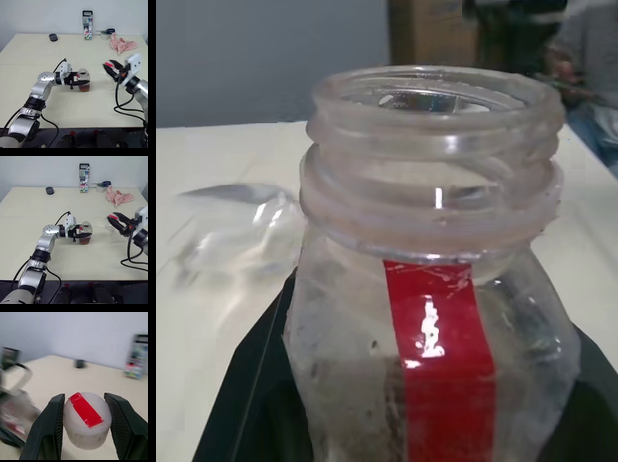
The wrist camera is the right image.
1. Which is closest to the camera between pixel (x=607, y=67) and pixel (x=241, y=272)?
pixel (x=241, y=272)
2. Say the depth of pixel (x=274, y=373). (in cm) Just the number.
6.1
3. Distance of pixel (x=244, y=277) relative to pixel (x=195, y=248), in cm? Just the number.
5.9
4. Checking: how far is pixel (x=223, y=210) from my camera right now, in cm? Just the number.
29.0
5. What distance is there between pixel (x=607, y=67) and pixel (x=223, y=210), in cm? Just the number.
101.3
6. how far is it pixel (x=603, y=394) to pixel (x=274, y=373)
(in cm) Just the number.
5.4
